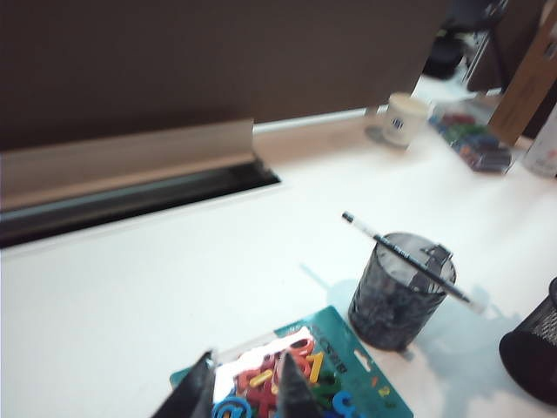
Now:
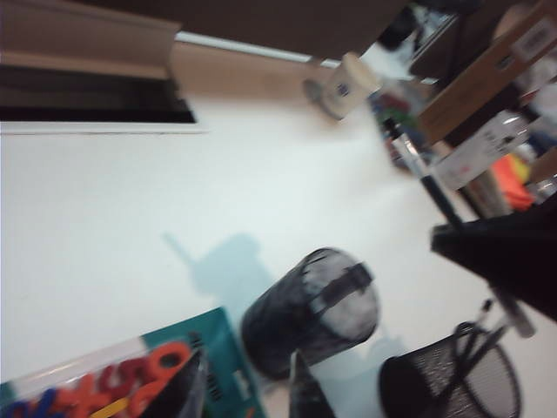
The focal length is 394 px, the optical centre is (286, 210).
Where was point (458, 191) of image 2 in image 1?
[555, 177]
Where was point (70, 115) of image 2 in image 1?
[196, 199]
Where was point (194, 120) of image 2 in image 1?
[279, 181]
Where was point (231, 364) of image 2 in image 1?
[349, 346]
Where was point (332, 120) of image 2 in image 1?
[399, 150]
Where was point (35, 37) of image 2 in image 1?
[165, 157]
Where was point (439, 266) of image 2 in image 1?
[550, 248]
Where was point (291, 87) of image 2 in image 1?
[354, 137]
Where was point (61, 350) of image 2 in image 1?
[219, 344]
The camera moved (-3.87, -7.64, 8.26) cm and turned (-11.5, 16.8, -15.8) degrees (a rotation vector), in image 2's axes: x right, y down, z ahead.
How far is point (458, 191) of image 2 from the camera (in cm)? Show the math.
In image 1: (555, 177)
Lens distortion: small
With the camera's turn undone = (555, 177) rotated by (11.5, -16.8, 15.8) degrees = (424, 158)
Disparity in x = 424 - 458 = -34 px
Pixels from centre = 424 - 286 = 138 px
Depth = (focal length · move right - pixels from centre · move ahead) / disparity = (394 · (-3.87) - 138 · 8.26) / (-34) = (-1524.78 - 1139.88) / (-34) = -2664.66 / (-34) = 78.4 cm
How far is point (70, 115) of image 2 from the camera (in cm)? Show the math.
In image 1: (196, 199)
Lens distortion: small
With the camera's turn undone = (196, 199) rotated by (11.5, -16.8, 15.8) degrees = (77, 66)
Disparity in y = 66 - 115 = -49 px
Pixels from centre = 66 - 210 = -144 px
Depth = (focal length · move down - pixels from centre · move ahead) / disparity = (394 · (-7.64) - (-144) · 8.26) / (-49) = (-3010.16 - (-1189.44)) / (-49) = -1820.72 / (-49) = 37.2 cm
